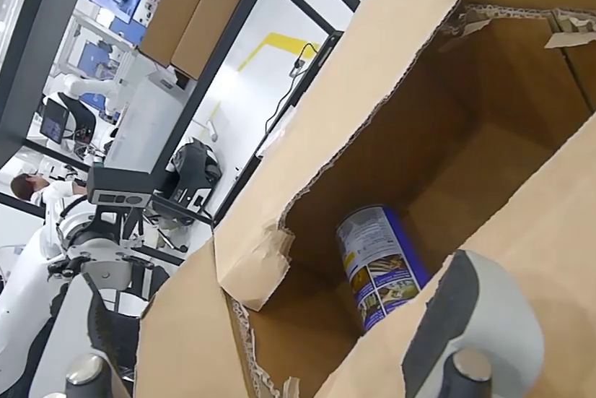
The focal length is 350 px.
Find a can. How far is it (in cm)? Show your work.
Position in the image: (386, 273)
Endpoints: (347, 278), (410, 244)
Span in the image = √((410 - 347)² + (278 - 244)²) = 72 px
True span ≈ 6.1 cm
Depth = focal length × true span / span in the image = 350 × 6.1 / 72 = 29.7 cm
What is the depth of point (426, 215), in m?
0.334
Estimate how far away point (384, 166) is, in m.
0.331
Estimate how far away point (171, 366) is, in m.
0.268
